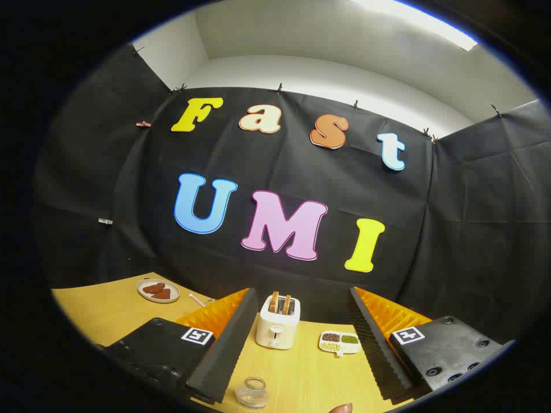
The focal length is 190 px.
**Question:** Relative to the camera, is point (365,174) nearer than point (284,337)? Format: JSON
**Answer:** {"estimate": false}

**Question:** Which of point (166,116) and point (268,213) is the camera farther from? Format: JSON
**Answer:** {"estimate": "point (166,116)"}

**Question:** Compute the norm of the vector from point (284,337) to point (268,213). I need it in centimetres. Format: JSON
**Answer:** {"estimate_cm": 57.3}

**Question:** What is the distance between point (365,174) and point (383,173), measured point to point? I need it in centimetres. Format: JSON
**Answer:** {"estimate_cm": 10.2}

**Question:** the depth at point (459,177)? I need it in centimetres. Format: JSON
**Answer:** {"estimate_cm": 62.3}

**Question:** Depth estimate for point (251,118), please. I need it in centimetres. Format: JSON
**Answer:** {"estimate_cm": 94.8}

